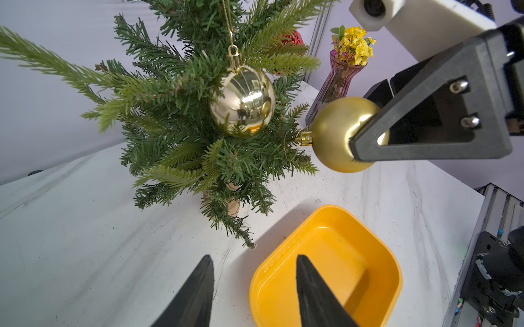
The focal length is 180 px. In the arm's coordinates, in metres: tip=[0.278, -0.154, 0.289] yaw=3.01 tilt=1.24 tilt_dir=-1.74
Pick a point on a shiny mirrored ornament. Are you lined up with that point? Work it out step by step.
Shiny mirrored ornament: pixel (242, 101)
Going straight down, the gripper lands at: (241, 322)
Gap right in the image ≈ -0.015 m
Gap up in the image ≈ 0.102 m
Image right, in the arm's axes = (cos(yaw), sin(yaw)) = (cos(3.01), sin(3.01)) = (-0.991, 0.131)
Image up, in the arm's axes = (-sin(yaw), cos(yaw)) = (-0.131, -0.991)
Move = gap right × image right + gap up × image up = -0.015 × (-0.991, 0.131) + 0.102 × (-0.131, -0.991) = (0.002, -0.103) m
Goal = tip + move = (0.278, -0.154) + (0.002, -0.103) = (0.280, -0.257) m
Length of the move = √(0.002² + (-0.103)²) = 0.103 m
Lined up (within 0.02 m)? 0.103 ≥ 0.02, so no
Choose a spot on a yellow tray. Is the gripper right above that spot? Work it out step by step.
Yellow tray: pixel (393, 272)
Going straight down, the gripper lands at: (241, 322)
Gap right in the image ≈ 0.247 m
Gap up in the image ≈ 0.056 m
Image right, in the arm's axes = (cos(yaw), sin(yaw)) = (cos(3.01), sin(3.01)) = (-0.991, 0.131)
Image up, in the arm's axes = (-sin(yaw), cos(yaw)) = (-0.131, -0.991)
Move = gap right × image right + gap up × image up = 0.247 × (-0.991, 0.131) + 0.056 × (-0.131, -0.991) = (-0.252, -0.023) m
Goal = tip + move = (0.278, -0.154) + (-0.252, -0.023) = (0.026, -0.177) m
Length of the move = √((-0.252)² + (-0.023)²) = 0.253 m
Lined up (within 0.02 m)? 0.253 ≥ 0.02, so no
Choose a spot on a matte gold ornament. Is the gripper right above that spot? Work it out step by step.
Matte gold ornament: pixel (334, 135)
Going straight down, the gripper lands at: (241, 322)
Gap right in the image ≈ 0.055 m
Gap up in the image ≈ 0.078 m
Image right, in the arm's axes = (cos(yaw), sin(yaw)) = (cos(3.01), sin(3.01)) = (-0.991, 0.131)
Image up, in the arm's axes = (-sin(yaw), cos(yaw)) = (-0.131, -0.991)
Move = gap right × image right + gap up × image up = 0.055 × (-0.991, 0.131) + 0.078 × (-0.131, -0.991) = (-0.065, -0.070) m
Goal = tip + move = (0.278, -0.154) + (-0.065, -0.070) = (0.213, -0.224) m
Length of the move = √((-0.065)² + (-0.070)²) = 0.096 m
Lined up (within 0.02 m)? 0.096 ≥ 0.02, so no
